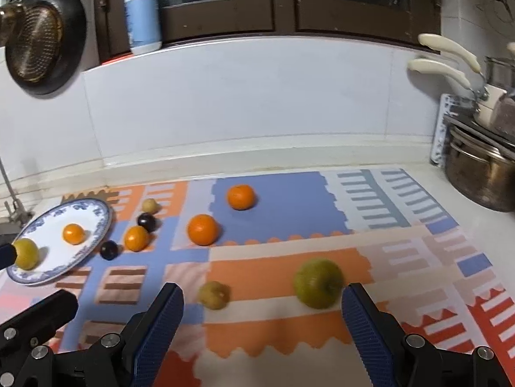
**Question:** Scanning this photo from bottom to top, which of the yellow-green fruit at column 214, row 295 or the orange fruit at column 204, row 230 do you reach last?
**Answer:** the orange fruit

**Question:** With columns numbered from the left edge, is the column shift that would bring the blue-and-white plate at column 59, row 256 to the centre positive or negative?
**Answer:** positive

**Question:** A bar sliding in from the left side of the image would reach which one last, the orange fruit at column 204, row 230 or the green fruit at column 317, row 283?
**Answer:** the green fruit

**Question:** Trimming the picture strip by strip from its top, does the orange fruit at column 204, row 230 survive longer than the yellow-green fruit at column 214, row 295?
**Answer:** no

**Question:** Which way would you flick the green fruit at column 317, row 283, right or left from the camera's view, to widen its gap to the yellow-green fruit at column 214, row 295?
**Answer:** right

